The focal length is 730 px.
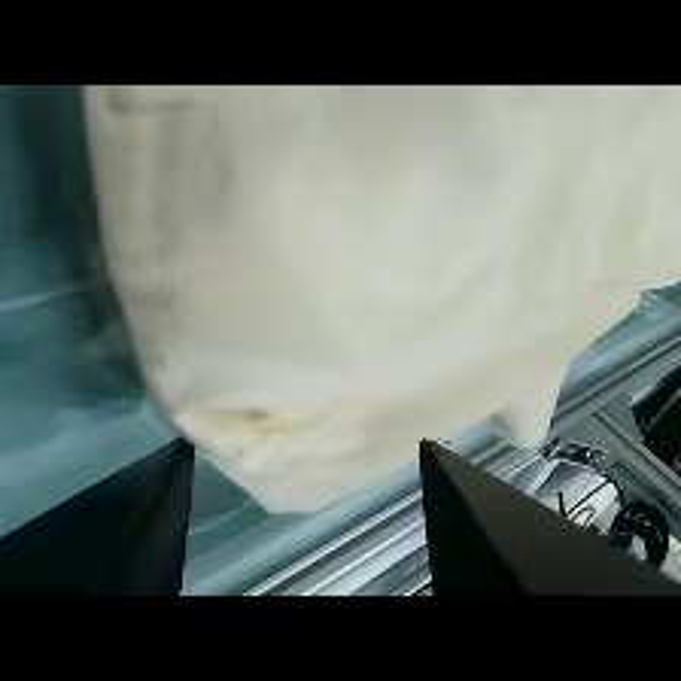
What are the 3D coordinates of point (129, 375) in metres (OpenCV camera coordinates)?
(-0.039, 0.005, 0.150)

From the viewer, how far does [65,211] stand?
4.53 inches

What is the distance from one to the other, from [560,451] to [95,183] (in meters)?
0.358

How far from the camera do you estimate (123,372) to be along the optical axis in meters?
0.148

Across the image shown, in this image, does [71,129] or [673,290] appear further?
[673,290]

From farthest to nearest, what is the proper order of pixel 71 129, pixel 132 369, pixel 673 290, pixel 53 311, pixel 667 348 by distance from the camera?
pixel 667 348 > pixel 673 290 > pixel 132 369 > pixel 53 311 > pixel 71 129

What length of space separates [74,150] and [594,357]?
1.152 feet

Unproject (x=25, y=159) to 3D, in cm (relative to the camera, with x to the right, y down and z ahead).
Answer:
(-4.2, -2.8, 10.5)

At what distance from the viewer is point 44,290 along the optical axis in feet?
0.403

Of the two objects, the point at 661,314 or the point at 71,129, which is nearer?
the point at 71,129

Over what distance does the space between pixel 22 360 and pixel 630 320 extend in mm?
348

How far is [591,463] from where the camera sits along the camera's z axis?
0.422 m

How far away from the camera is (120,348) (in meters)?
0.143

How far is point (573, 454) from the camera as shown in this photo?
41.9 cm

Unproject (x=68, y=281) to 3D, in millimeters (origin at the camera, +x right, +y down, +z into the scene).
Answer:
(-42, -12, 125)

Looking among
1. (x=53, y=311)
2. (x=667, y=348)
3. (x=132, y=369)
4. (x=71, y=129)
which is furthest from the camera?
(x=667, y=348)

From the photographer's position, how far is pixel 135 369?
0.491 feet

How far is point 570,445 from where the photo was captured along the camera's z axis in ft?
1.361

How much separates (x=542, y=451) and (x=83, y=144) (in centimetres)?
35.7

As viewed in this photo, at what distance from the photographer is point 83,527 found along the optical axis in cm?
8.0

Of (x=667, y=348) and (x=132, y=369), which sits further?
(x=667, y=348)
